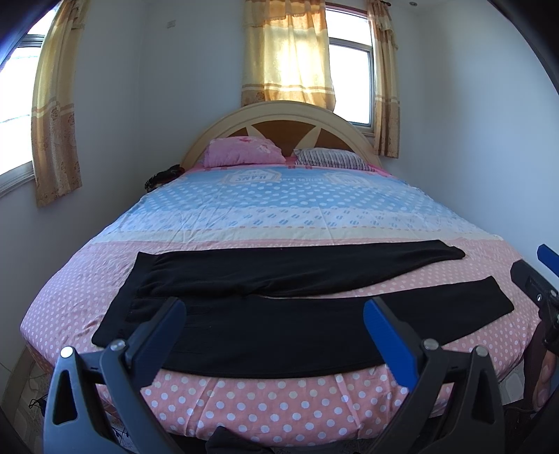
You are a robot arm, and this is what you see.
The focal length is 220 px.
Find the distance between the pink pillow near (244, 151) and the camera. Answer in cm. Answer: 145.0 cm.
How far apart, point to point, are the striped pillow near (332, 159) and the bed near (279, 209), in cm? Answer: 109.7 cm.
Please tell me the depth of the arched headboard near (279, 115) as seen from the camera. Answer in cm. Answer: 169.6 cm.
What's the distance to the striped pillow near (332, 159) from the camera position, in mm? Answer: 1575 mm.
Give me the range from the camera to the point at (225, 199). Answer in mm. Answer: 827 mm.
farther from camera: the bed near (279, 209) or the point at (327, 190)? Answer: The point at (327, 190).
